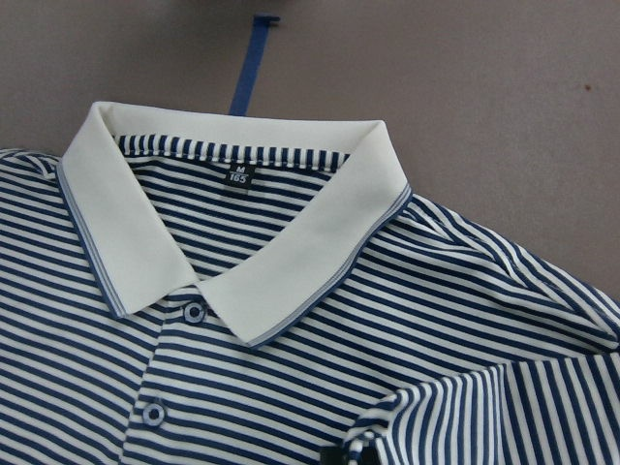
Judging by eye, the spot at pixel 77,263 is 9.5in from the camera.
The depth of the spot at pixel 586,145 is 9.1in.
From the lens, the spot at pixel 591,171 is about 9.0in away.
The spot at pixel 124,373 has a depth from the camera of 8.7in.
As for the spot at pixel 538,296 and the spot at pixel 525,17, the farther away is the spot at pixel 525,17.
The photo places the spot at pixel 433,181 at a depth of 9.3in.
